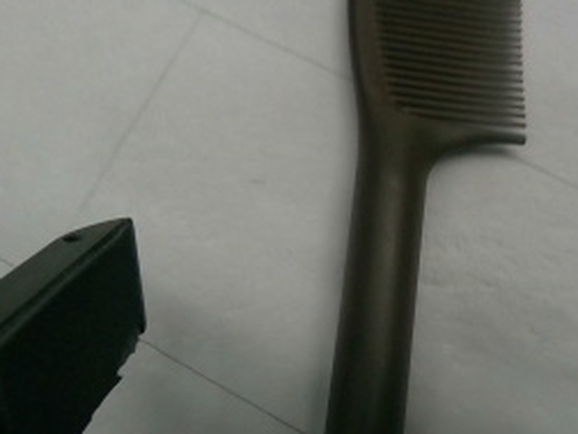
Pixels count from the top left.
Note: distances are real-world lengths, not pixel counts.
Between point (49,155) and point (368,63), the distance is 97 millimeters.
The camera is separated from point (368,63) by 140 millimeters.
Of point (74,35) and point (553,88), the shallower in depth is point (553,88).
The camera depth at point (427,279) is 134 millimeters.
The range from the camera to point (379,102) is 137 millimeters.
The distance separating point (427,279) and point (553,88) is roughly 67 millimeters.
